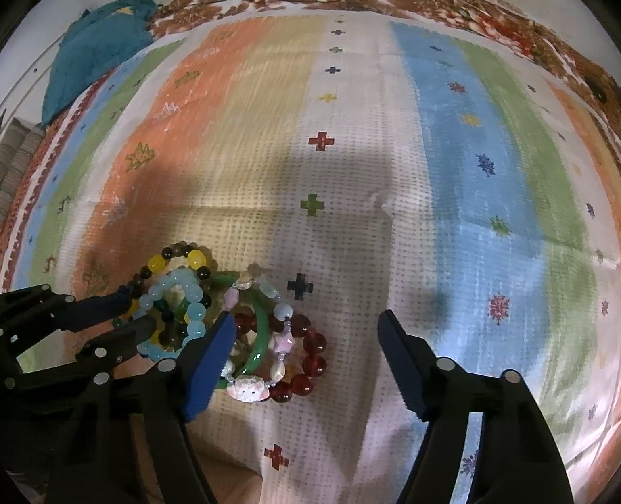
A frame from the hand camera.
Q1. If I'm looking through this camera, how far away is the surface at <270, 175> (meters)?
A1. 0.178

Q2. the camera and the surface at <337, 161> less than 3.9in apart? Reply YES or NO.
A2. NO

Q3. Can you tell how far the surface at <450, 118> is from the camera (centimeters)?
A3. 18.2

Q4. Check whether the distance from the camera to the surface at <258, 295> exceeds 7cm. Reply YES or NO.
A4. YES

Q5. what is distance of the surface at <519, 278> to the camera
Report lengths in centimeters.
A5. 13.5

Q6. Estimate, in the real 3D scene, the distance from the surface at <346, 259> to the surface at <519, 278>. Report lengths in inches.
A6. 5.3

